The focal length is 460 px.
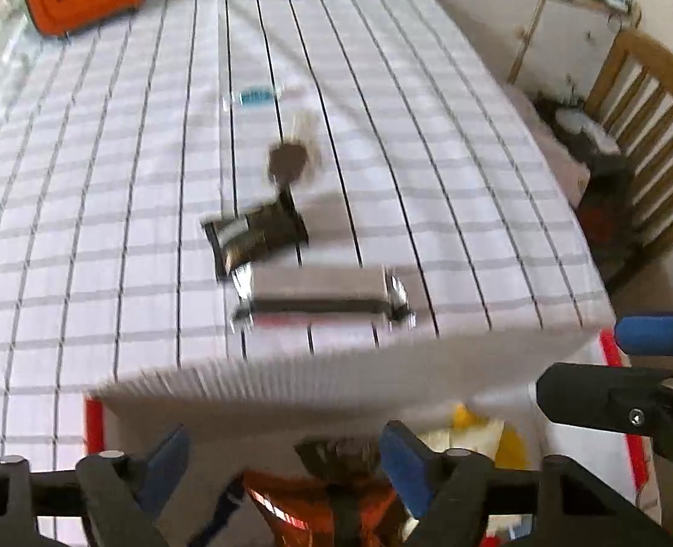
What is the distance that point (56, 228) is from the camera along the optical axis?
35.5 centimetres

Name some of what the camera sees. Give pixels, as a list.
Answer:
- orange foil snack pack (291, 516)

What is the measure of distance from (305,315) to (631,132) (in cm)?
102.8

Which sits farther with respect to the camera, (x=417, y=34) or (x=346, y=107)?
(x=417, y=34)

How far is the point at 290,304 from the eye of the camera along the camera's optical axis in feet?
1.04

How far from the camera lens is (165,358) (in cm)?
30.7

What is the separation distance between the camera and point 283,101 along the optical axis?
46.4 cm

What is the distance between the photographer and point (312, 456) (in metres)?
0.28

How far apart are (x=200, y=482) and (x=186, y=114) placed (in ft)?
1.18

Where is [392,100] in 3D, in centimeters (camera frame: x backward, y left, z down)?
(-48.3, -6.5, -19.4)

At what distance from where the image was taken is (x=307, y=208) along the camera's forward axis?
389 mm

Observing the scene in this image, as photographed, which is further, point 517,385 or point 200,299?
point 200,299

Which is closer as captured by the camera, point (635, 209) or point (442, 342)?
point (442, 342)

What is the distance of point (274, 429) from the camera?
0.900 ft

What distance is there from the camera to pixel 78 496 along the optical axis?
0.07m

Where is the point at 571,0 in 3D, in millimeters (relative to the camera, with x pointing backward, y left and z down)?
(-754, -516, -592)

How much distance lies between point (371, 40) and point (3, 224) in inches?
19.35

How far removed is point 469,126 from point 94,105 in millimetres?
421
